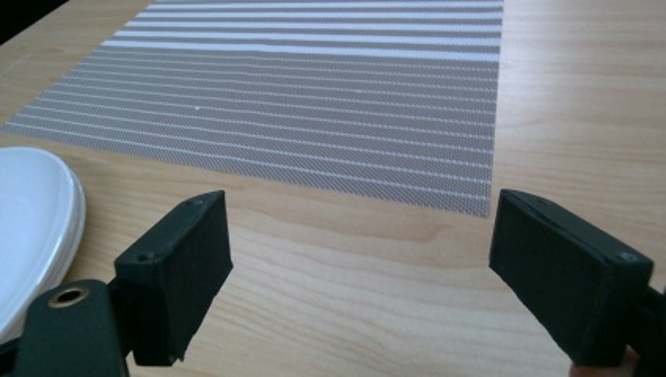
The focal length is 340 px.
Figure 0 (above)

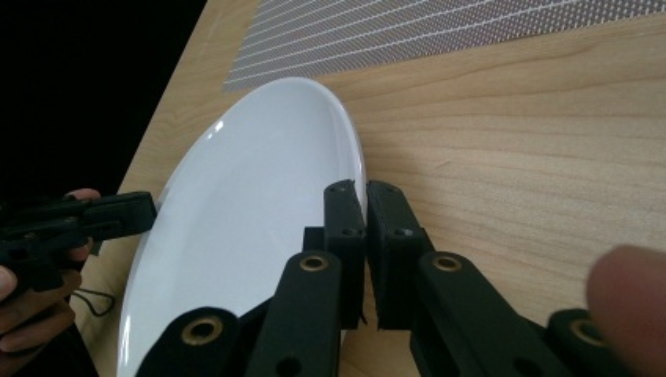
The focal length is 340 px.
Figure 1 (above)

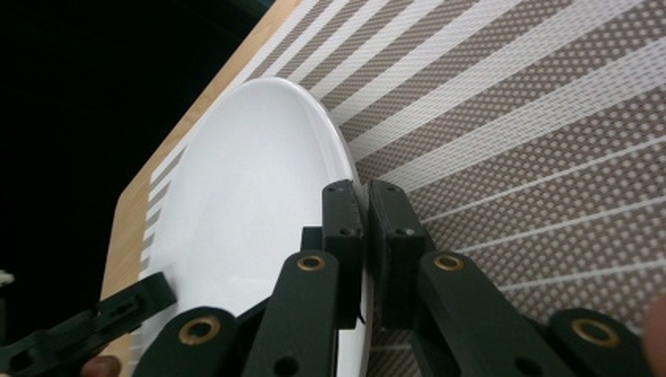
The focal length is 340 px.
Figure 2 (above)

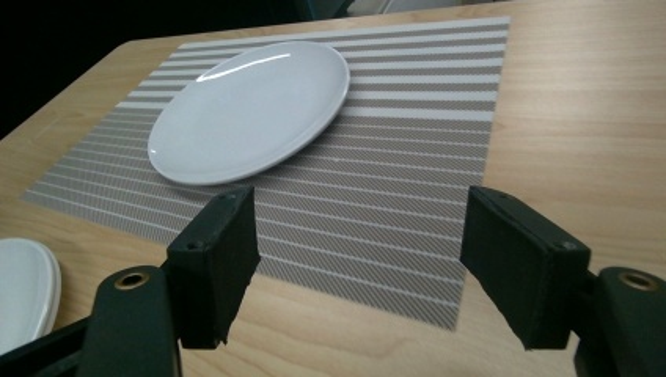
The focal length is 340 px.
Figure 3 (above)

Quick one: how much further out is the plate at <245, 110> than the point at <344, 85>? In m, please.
0.053

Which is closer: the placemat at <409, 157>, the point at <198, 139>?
placemat at <409, 157>

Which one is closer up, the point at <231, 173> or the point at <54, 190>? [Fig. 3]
point at <231, 173>

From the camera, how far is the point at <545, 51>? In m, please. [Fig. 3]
0.275

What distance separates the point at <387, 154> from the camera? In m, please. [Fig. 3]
0.252

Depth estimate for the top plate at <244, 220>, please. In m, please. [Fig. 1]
0.214

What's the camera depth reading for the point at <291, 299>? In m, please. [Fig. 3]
0.201

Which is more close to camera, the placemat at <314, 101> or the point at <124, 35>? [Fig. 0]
placemat at <314, 101>

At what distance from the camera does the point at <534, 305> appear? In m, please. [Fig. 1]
0.107

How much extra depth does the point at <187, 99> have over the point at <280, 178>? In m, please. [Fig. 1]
0.186

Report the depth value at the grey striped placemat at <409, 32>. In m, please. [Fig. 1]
0.188

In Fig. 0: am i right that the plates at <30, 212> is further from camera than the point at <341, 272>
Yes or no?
Yes

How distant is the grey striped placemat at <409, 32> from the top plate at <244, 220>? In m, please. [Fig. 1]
0.147

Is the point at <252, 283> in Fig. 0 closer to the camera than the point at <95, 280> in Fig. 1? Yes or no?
Yes

